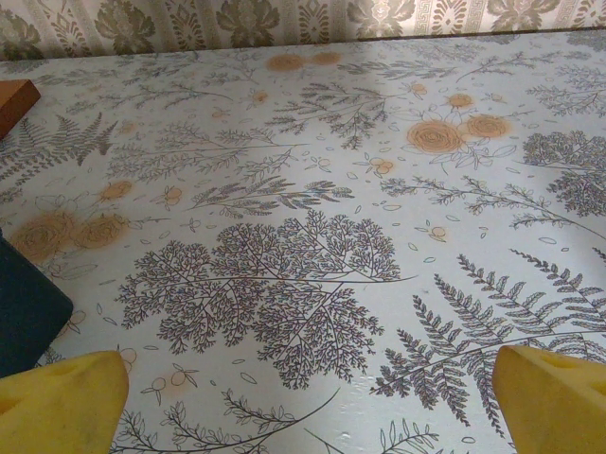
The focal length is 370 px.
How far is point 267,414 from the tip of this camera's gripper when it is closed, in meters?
0.081

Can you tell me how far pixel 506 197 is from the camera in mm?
229

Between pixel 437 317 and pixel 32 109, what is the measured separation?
0.403 meters

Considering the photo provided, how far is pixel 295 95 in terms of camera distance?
330mm

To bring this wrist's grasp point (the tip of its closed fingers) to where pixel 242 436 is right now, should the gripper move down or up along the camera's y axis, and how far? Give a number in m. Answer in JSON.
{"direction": "down", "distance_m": 0.052}

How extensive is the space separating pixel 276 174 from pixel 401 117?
0.374ft

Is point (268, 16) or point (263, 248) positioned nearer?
point (263, 248)

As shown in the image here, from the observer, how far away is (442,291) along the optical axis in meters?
0.190

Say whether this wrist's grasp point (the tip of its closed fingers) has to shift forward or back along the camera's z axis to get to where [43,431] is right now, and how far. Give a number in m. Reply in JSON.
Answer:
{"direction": "back", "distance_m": 0.027}

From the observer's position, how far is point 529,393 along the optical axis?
0.264 feet

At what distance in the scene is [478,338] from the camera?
0.172 m

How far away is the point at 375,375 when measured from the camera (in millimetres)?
165

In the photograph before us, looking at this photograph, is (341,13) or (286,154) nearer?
(286,154)

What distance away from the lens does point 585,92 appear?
0.298 meters

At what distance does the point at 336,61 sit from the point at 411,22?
3.99 inches

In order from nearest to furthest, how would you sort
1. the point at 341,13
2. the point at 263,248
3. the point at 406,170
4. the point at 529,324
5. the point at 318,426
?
1. the point at 318,426
2. the point at 529,324
3. the point at 263,248
4. the point at 406,170
5. the point at 341,13

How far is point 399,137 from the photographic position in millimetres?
277

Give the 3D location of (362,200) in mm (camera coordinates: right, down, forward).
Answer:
(36, -17, 238)

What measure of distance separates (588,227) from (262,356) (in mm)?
195

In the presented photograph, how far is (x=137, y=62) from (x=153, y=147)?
169 mm

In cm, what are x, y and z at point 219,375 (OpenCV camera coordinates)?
(-4.0, 6.9, 17.1)

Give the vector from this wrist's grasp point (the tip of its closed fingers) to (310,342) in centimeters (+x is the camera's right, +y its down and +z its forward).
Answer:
(0.1, 2.0, 8.5)

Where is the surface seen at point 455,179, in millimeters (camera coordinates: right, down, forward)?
(99, -31, 244)

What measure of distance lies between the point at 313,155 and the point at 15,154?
9.86 inches

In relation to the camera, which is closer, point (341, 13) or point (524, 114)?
point (524, 114)

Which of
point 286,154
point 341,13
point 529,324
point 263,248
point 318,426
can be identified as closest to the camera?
point 318,426

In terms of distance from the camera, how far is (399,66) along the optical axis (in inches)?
13.73
